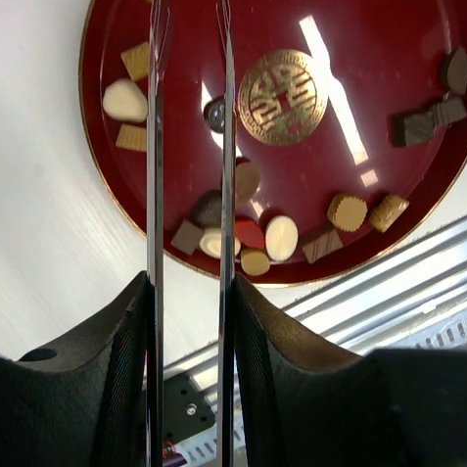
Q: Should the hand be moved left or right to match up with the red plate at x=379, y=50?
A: Right
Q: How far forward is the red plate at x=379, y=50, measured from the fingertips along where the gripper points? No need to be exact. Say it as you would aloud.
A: Eight inches
